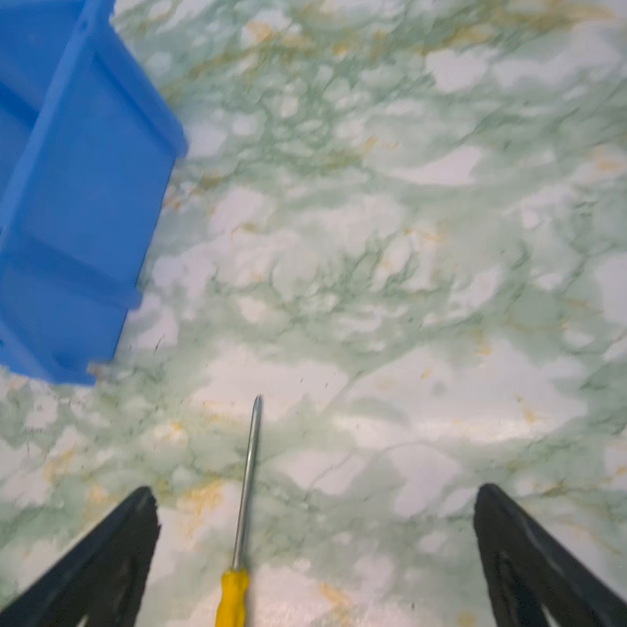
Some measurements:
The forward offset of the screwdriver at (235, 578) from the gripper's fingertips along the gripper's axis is 2.2 inches.
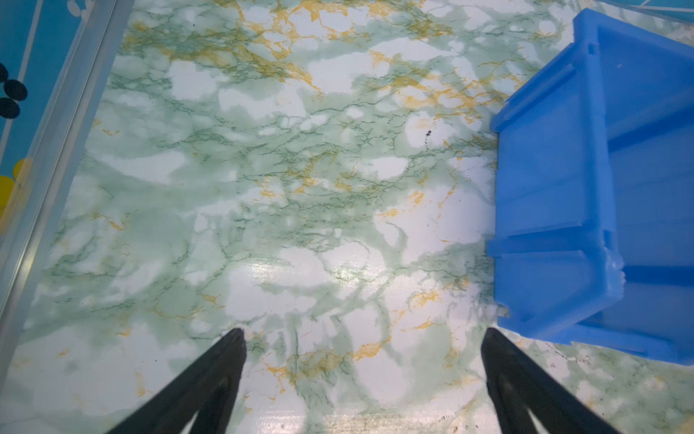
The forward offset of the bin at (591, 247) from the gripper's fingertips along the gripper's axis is 2.3 inches.
